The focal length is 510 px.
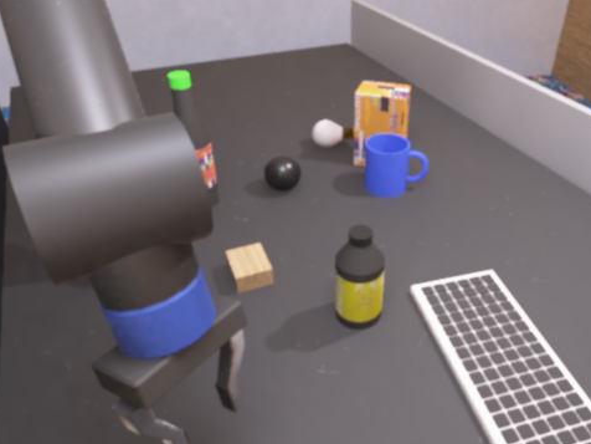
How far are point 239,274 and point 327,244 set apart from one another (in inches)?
6.33

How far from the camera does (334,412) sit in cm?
57.6

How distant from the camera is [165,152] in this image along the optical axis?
1.082 feet

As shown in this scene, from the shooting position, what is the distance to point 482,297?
0.678 m

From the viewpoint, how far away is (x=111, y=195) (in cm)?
31.7

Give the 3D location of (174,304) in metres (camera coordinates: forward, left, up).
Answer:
(0.364, 0.081, -0.056)

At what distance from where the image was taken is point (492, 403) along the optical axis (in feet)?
1.794

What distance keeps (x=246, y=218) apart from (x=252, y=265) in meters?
0.162

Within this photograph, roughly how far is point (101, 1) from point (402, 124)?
0.640m

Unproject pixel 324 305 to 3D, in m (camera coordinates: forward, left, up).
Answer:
(0.711, -0.042, -0.116)

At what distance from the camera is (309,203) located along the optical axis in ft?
3.008

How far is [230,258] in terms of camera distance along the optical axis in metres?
0.761

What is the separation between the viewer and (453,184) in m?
0.944

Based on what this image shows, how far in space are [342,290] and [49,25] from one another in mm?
420

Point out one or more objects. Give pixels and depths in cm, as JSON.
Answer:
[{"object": "ball", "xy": [282, 173], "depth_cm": 90.8}, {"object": "bulb", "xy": [330, 133], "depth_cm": 104.6}, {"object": "mug", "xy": [389, 166], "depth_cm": 88.1}, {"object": "box", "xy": [379, 113], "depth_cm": 93.8}]
